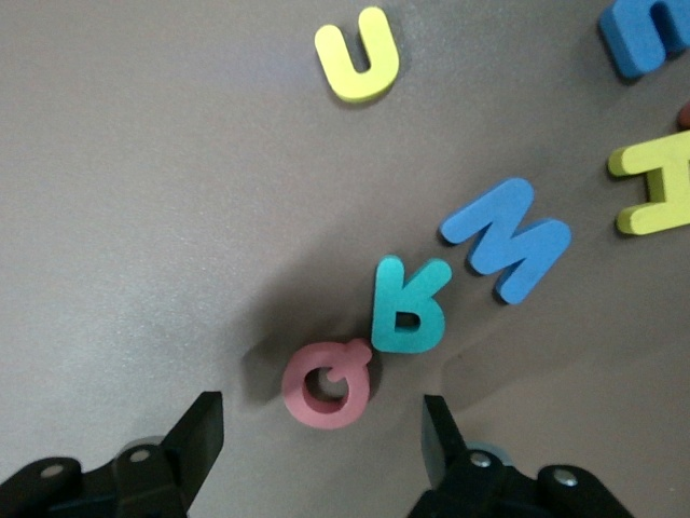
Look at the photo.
**Question:** distance from camera to the teal letter at pixel (x=408, y=308)?
a) 0.15 m
b) 0.27 m
**Answer:** a

**Question:** What depth does the camera see pixel (x=588, y=344) at?
a) 0.08 m
b) 0.04 m
c) 0.15 m
**Answer:** c

**Question:** Find the distance between the pink round letter at pixel (x=326, y=382) and the camera.
a) 0.78 m
b) 0.16 m
c) 0.35 m
d) 0.07 m
**Answer:** b

